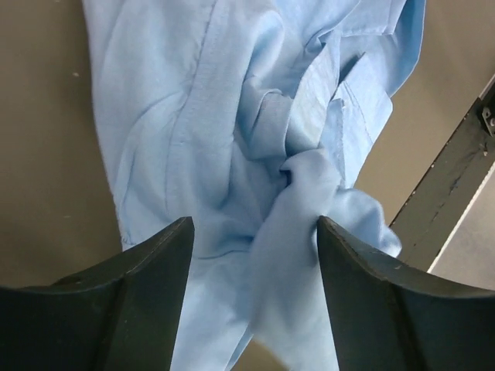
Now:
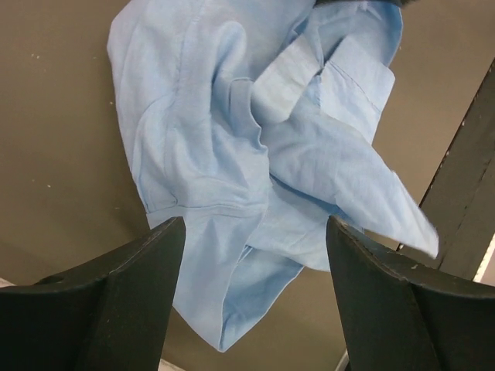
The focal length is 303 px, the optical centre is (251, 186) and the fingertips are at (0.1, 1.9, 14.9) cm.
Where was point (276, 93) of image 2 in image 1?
[307, 116]
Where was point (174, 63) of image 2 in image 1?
[191, 50]
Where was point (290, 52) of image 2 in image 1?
[317, 66]
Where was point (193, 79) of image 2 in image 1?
[218, 82]
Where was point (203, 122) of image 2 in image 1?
[225, 146]
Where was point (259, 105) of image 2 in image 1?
[293, 131]
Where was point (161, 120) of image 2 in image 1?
[164, 128]
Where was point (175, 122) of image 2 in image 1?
[183, 135]
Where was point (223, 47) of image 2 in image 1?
[256, 44]
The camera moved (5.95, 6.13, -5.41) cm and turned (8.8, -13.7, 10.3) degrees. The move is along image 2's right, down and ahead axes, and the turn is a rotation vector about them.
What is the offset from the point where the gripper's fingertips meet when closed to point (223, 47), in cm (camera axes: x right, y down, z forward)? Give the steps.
Match in image 1: (256, 44)
Lens distortion: small
With the camera's turn undone = (256, 44) rotated by (-8.8, 13.7, -10.3) degrees = (306, 90)
Parallax in x = 306 - 223 = 83 px
Pixels from centre = 306 - 251 = 55 px
Depth = (focal length * move right - pixels from centre * move ahead) / parallax = (303 * 5.95 - 55 * (-5.41)) / 83 = (1802.85 - (-297.55)) / 83 = 2100.4 / 83 = 25.3 cm
Right of the camera = (x - centre x) * depth / focal length = (223 - 251) * 25.3 / 303 = -2.3 cm
Down from the camera = (y - centre y) * depth / focal length = (47 - 186) * 25.3 / 303 = -11.6 cm
From the fingertips = (right, down, depth) - fingertips = (-2.3, -11.6, 25.3) - (0.1, 1.9, 14.9) = (-2.4, -13.5, 10.4) cm
Between the fingers? no
